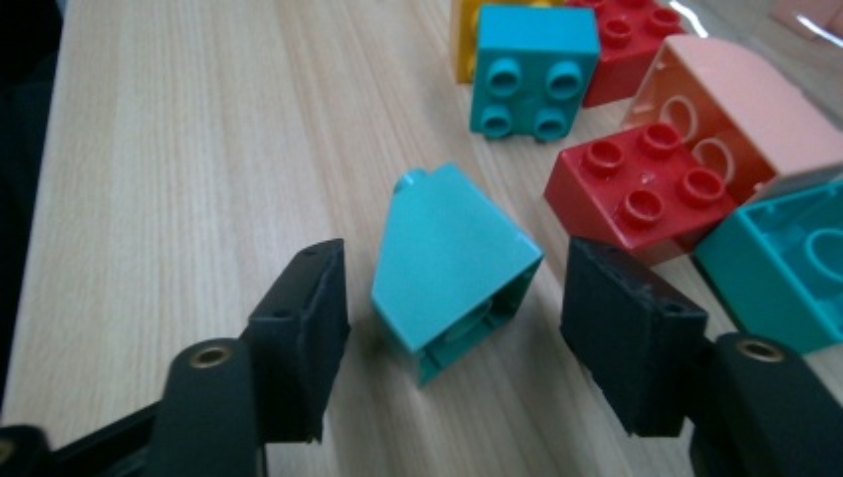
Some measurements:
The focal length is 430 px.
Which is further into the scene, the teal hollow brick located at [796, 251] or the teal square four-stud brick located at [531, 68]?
That's the teal square four-stud brick.
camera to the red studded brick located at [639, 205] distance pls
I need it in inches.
Maybe 4.0 inches.
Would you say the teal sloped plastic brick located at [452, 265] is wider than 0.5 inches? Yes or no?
Yes.
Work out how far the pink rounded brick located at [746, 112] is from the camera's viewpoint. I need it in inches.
Depth: 3.9 inches.
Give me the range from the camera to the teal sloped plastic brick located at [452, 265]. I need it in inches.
The teal sloped plastic brick located at [452, 265] sits about 3.2 inches away.
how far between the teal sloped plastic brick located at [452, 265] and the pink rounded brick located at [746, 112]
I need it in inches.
Somewhere around 3.1 inches.
